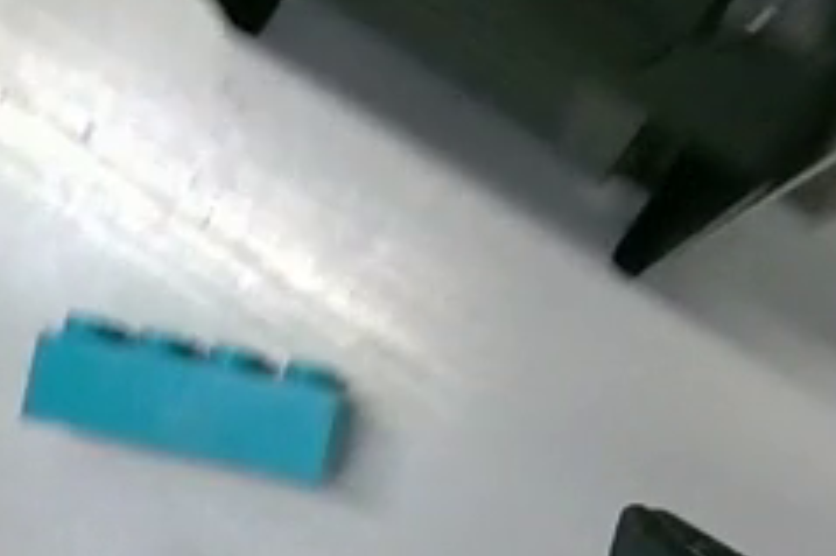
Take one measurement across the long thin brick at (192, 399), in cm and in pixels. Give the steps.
True span: about 6.7 cm
Edges: (28, 363), (346, 434)
Apparent span = sqrt((346 - 28)^2 + (434 - 363)^2) = 326 px
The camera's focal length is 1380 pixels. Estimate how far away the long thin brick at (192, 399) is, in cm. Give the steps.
Distance from the camera = focal length * true span / apparent span = 1380 * 6.7 / 326 = 28.4 cm
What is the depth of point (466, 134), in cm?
30.4
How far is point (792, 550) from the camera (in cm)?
29.2
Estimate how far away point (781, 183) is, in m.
0.176
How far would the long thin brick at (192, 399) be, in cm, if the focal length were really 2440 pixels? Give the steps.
Distance from the camera = focal length * true span / apparent span = 2440 * 6.7 / 326 = 50.1 cm
